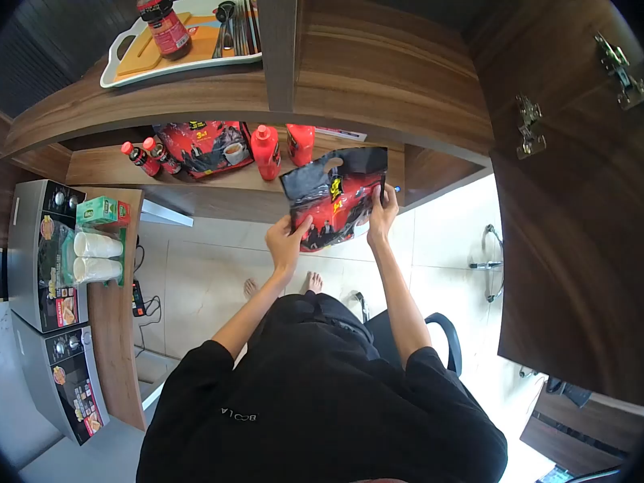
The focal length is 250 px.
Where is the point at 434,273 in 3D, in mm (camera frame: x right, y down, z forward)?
(796, 226, 1603)

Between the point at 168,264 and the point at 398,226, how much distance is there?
1514 millimetres

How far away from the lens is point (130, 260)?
2.131 ft

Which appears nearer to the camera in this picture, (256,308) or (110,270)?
(256,308)

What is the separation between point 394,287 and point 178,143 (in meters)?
0.639

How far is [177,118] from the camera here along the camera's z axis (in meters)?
0.304

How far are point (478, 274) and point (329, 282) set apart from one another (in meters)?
1.164

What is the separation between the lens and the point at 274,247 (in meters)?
0.471

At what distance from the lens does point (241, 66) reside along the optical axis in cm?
29.6

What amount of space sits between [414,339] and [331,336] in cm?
15.6

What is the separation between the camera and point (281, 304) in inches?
26.40

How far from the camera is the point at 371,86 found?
1.039 feet

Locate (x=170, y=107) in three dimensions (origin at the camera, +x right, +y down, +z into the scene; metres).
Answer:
(-0.234, -0.209, 0.288)

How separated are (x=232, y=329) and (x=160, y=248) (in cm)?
132.6

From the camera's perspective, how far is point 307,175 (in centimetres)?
44.5

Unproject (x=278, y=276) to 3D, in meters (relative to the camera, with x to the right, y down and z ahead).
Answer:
(-0.081, 0.066, 0.455)

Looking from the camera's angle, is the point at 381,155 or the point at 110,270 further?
the point at 110,270

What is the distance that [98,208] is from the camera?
0.498 metres

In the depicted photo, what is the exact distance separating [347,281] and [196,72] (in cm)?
136.7

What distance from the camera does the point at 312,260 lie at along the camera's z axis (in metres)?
1.555
